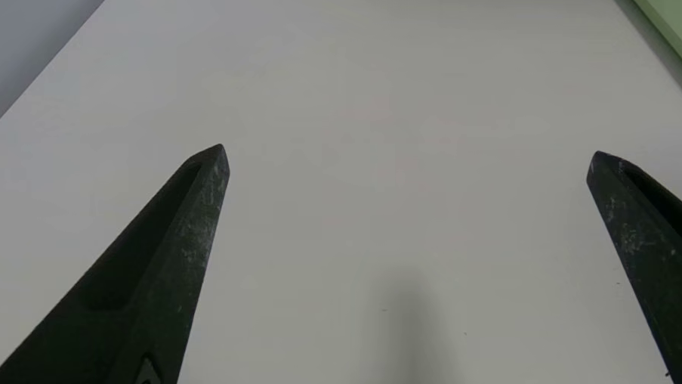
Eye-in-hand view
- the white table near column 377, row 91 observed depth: 30.0 cm
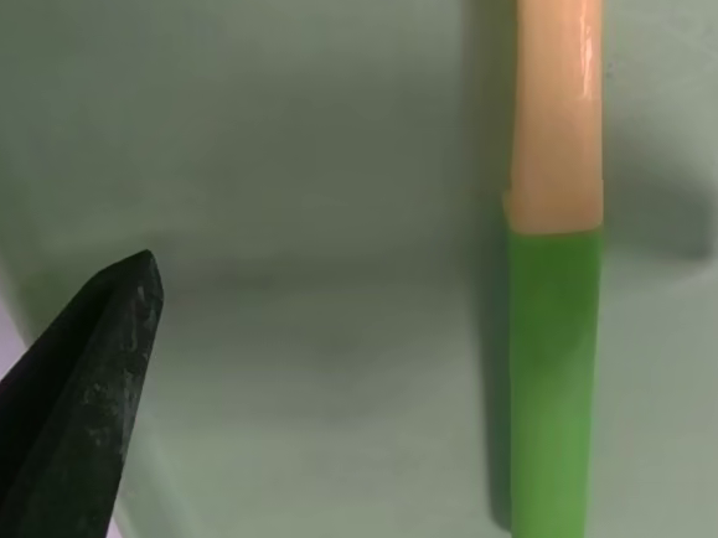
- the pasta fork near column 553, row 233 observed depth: 11.7 cm
